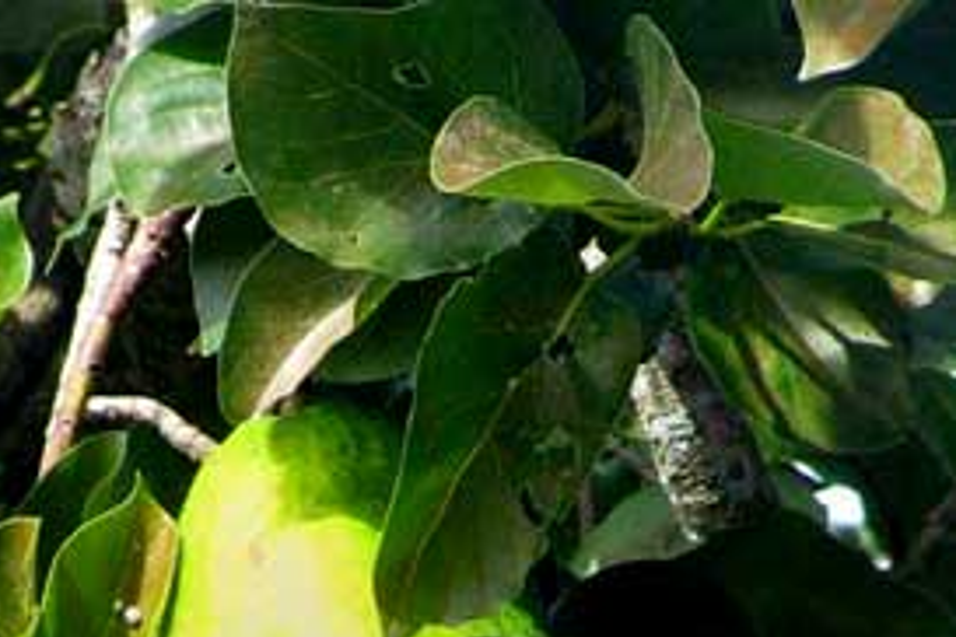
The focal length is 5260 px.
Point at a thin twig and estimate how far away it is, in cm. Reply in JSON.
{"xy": [103, 313], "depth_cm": 108.8}
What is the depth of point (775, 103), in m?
0.992
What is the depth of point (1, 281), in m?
1.001
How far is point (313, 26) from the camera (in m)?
0.946
